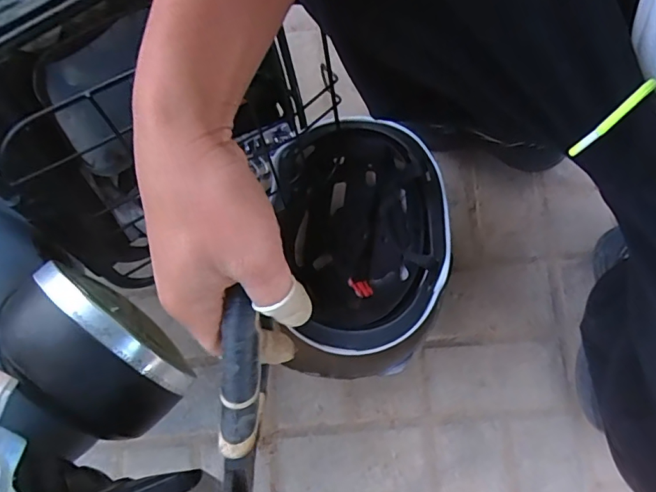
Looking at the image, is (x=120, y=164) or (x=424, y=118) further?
(x=120, y=164)

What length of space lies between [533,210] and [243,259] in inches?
22.24

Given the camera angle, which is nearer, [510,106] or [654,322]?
[654,322]

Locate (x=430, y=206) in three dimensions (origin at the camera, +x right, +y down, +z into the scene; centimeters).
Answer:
(11.5, -4.4, 52.8)

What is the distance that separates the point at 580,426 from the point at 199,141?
0.614 metres

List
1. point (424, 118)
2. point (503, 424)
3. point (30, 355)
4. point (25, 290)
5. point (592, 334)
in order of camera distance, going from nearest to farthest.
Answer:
point (30, 355), point (25, 290), point (424, 118), point (592, 334), point (503, 424)

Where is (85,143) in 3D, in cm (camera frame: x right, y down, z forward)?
(-25.5, -10.9, 52.0)

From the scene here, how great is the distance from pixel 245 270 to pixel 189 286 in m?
0.027

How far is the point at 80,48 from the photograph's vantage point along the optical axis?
486 millimetres

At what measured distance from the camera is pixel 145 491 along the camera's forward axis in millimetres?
290

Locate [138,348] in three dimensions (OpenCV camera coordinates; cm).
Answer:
(-13.2, 7.1, 34.1)

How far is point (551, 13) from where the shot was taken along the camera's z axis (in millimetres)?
354

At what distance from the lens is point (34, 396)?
1.049 ft

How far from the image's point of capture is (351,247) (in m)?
0.640

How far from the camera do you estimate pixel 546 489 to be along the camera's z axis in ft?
1.929

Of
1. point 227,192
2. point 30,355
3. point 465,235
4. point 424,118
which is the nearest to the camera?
point 227,192

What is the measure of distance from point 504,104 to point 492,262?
0.276m

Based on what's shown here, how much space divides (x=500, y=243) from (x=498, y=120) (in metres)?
0.259

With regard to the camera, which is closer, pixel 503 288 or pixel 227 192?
pixel 227 192

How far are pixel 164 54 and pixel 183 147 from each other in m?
0.042

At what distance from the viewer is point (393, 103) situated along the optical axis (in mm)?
415

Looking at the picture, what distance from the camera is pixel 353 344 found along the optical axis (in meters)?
0.539

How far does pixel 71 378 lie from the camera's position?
0.324 metres
